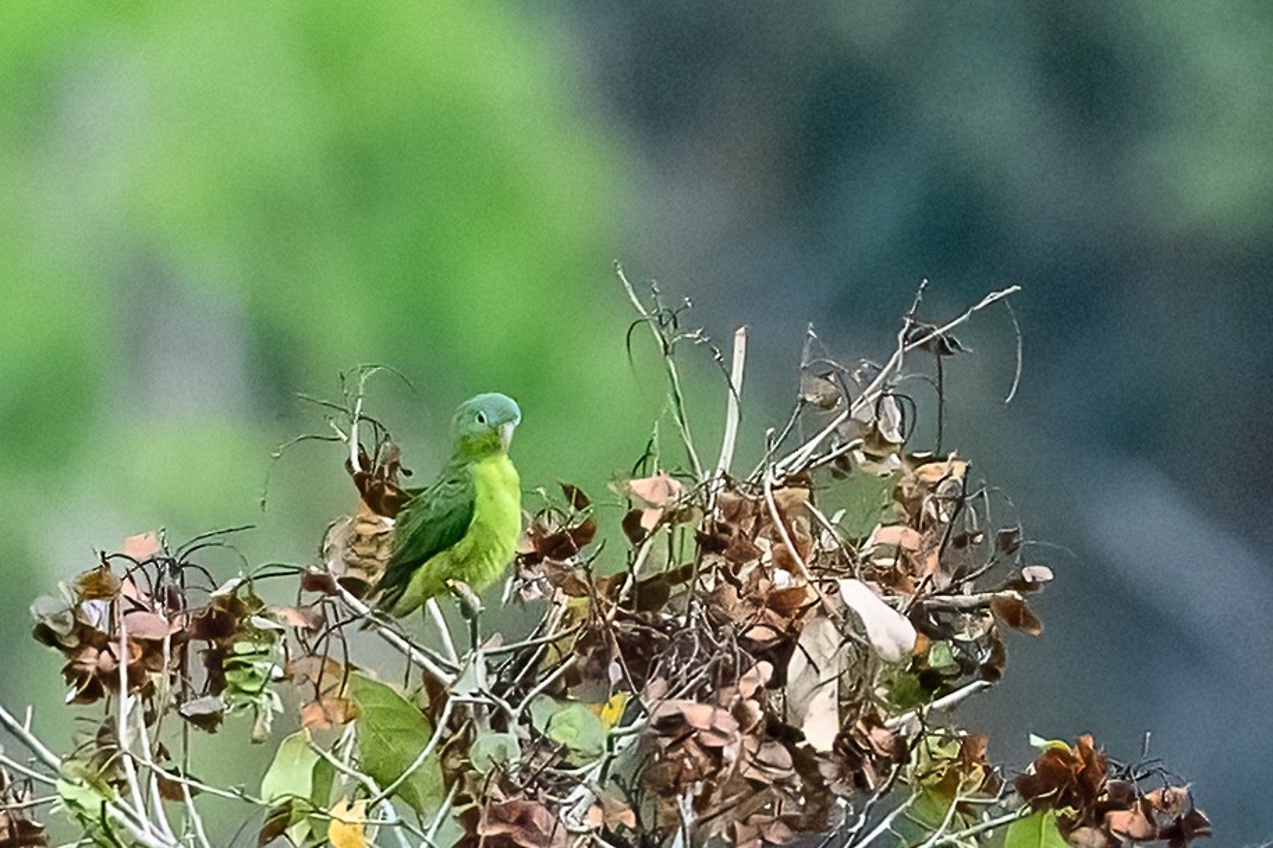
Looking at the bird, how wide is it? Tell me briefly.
The breadth of the bird is about 0.06 m.

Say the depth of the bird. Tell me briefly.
The bird lies at roughly 1.43 m from the camera.

